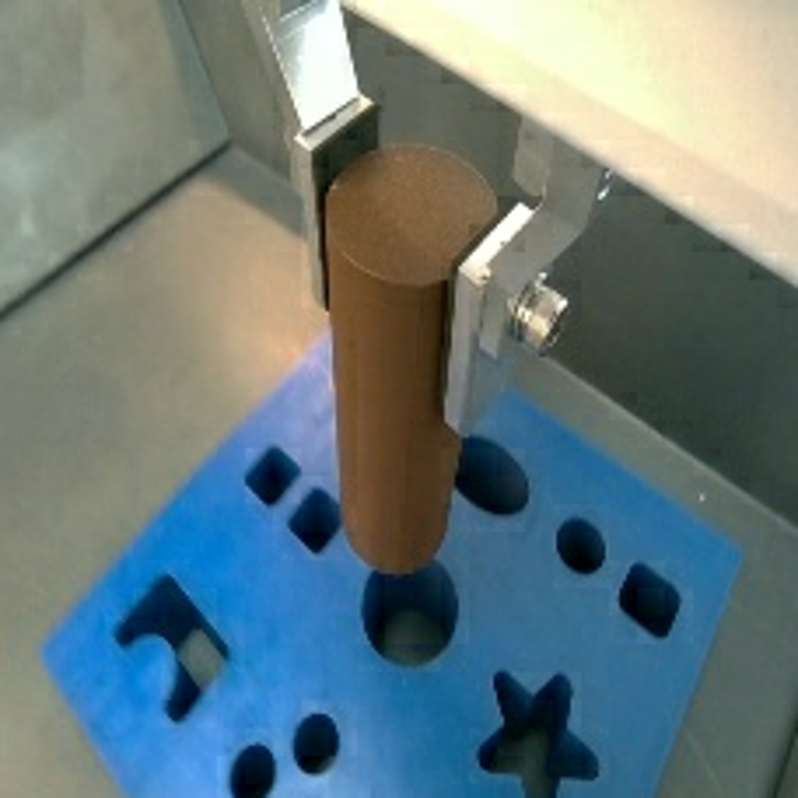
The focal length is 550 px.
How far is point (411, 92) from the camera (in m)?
0.362
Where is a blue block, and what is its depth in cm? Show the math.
Pixel: (274, 712)
Endpoints: (122, 555), (662, 761)
Span in pixels = √((662 - 122)² + (761 - 555)²) = 578 px
Actual span ≈ 24.6 cm
Depth = focal length · actual span / span in pixels = 550 · 24.6 / 578 = 23.4 cm
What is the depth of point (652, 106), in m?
0.069
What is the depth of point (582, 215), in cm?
9.9
